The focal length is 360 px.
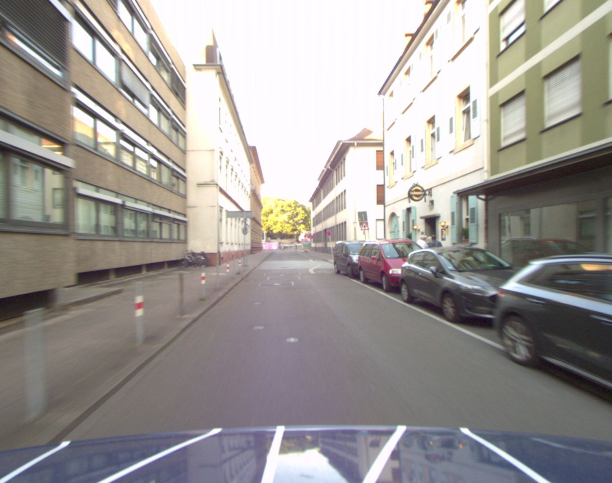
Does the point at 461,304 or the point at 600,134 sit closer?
the point at 461,304

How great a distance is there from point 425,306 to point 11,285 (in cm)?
822

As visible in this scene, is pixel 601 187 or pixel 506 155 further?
pixel 506 155

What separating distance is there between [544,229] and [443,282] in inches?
281

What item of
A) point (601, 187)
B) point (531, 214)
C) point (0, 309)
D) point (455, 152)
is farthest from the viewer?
point (455, 152)

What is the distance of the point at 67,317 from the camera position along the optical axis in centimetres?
758

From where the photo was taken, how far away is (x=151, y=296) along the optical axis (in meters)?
10.9

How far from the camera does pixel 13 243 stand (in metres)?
5.73

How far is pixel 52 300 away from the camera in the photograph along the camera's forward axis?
7233 millimetres

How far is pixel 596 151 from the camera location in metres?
8.43

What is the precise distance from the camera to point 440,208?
1617 cm

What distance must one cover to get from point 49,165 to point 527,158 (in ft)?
38.8

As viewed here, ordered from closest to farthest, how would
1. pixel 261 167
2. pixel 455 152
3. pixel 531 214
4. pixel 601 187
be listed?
1. pixel 601 187
2. pixel 531 214
3. pixel 455 152
4. pixel 261 167

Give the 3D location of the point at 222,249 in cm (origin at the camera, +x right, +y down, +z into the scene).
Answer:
(-651, 60, 2701)

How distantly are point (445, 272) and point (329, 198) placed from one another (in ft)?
146

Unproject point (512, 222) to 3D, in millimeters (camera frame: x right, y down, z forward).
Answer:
(6688, -616, 12243)

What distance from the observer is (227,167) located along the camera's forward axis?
30.5m

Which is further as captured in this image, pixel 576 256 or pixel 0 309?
pixel 576 256

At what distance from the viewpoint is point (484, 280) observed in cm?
716

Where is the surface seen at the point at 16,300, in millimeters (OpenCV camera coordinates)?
(-4991, 1017, 5769)

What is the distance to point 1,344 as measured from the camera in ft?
18.0

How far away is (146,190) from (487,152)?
14463mm

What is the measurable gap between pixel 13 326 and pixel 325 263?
2542 centimetres
